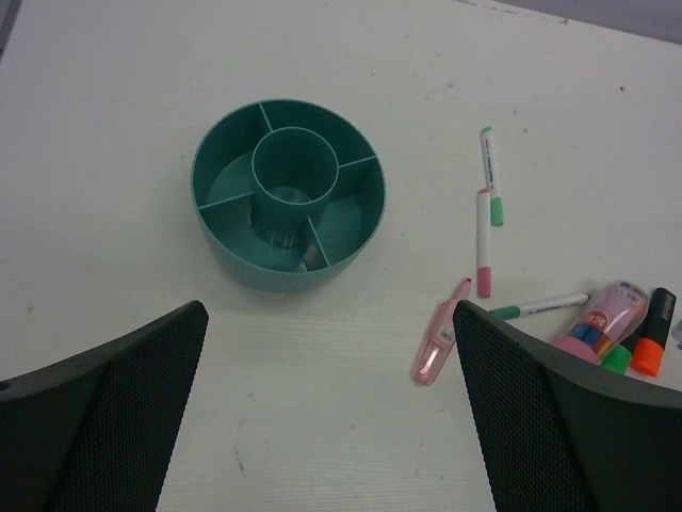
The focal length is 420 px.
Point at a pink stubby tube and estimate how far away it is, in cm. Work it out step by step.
Location: (437, 346)
Opposite edges: (418, 384), (467, 279)
Size in the image = √((467 - 418)² + (384 - 279)²) = 116 px
Real size ≈ 11.8 cm
Depth = focal length · real size / size in the image = 420 · 11.8 / 116 = 42.7 cm
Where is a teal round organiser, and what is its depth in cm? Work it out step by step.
Location: (290, 187)
Opposite edges: (207, 241), (367, 144)
Size in the image = √((367 - 207)² + (241 - 144)²) = 187 px
Real size ≈ 15.0 cm
Depth = focal length · real size / size in the image = 420 · 15.0 / 187 = 33.7 cm
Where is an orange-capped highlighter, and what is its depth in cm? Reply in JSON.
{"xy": [647, 357], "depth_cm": 43.1}
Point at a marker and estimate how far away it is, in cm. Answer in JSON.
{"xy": [486, 136], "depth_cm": 48.6}
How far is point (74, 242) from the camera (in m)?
0.36
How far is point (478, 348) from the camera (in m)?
0.12
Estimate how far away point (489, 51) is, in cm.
53.7
